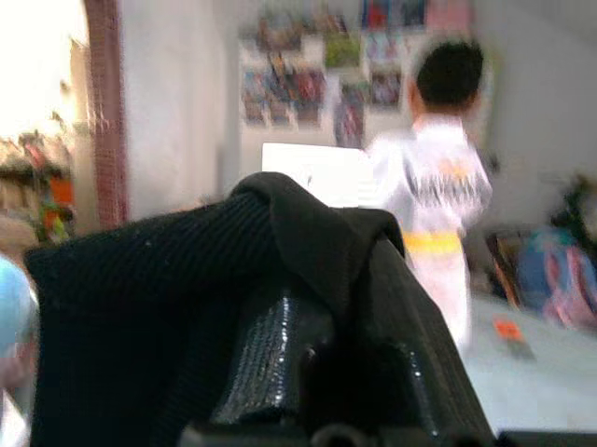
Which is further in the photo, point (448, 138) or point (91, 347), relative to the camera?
point (448, 138)

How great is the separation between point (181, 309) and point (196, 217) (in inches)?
0.71

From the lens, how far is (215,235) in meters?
0.07

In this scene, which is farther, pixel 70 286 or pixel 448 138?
pixel 448 138

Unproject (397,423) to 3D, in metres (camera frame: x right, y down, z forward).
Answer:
(0.017, 0.036, 0.067)

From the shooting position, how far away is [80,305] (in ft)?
0.23

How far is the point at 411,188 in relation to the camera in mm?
1010

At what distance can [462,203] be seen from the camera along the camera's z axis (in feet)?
3.32

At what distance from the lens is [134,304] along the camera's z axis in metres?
0.07

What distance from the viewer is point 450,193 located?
39.70 inches

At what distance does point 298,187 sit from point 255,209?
1.0cm

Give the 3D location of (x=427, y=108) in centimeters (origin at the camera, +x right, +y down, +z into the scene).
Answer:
(38.8, -33.4, 114.6)

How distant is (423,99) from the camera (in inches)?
45.26

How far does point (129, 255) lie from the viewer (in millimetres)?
69

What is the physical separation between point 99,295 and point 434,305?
6.1cm

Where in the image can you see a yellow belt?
(434,243)
